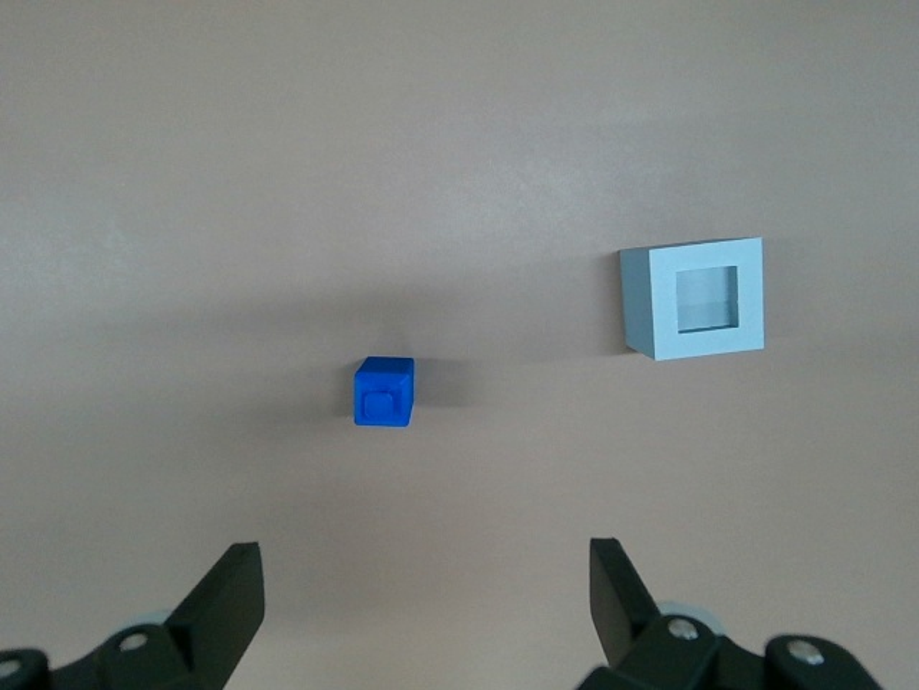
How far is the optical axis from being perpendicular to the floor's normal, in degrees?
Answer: roughly 80 degrees
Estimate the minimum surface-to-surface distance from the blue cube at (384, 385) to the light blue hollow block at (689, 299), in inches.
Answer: roughly 7.6 inches
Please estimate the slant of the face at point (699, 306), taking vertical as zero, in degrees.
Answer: roughly 87 degrees
